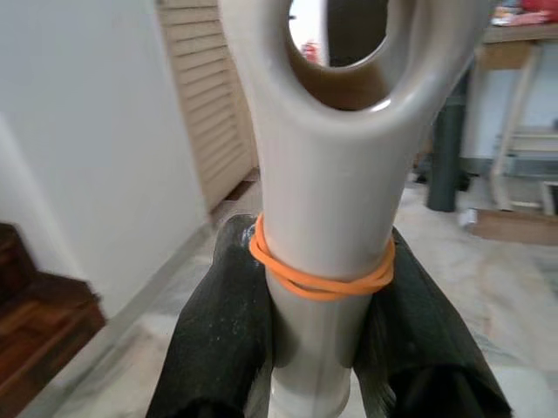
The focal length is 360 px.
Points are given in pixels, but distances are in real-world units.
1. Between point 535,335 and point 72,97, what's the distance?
129.5 cm
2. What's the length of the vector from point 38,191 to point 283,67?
93.1 cm
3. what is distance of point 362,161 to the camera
7.0 cm
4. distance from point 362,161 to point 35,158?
93.2 cm
